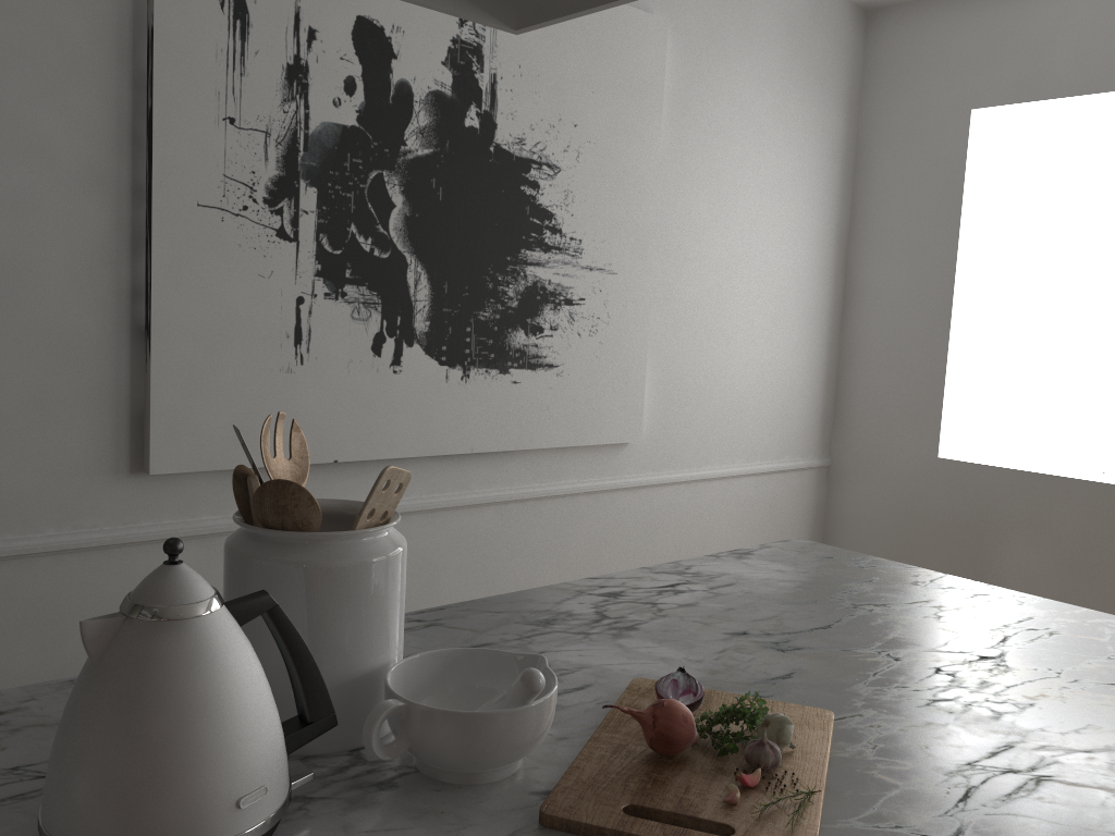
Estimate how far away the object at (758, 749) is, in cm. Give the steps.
Opposite edges: (723, 705), (803, 817)
Real span ~ 12.6 cm
Span in pixels = sqrt((803 - 723)**2 + (817 - 705)**2) = 138 px
Focal length ~ 970 px
Distance from the camera = focal length * real span / span in pixels = 970 * 12.6 / 138 = 88.6 cm
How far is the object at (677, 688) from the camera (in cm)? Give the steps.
Opposite edges: (656, 681), (703, 697)
Real span ~ 5.1 cm
Span in pixels = sqrt((703 - 656)**2 + (697 - 681)**2) = 50 px
Distance from the camera = focal length * real span / span in pixels = 970 * 5.1 / 50 = 98.9 cm
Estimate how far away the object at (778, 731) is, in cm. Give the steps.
Opposite edges: (756, 730), (793, 730)
Real span ~ 3.6 cm
Span in pixels = 793 - 756 = 37 px
Distance from the camera = focal length * real span / span in pixels = 970 * 3.6 / 37 = 94.4 cm
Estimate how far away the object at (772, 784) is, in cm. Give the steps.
Opposite edges: (737, 780), (799, 778)
Real span ~ 5.5 cm
Span in pixels = sqrt((799 - 737)**2 + (780 - 778)**2) = 62 px
Distance from the camera = focal length * real span / span in pixels = 970 * 5.5 / 62 = 86.0 cm
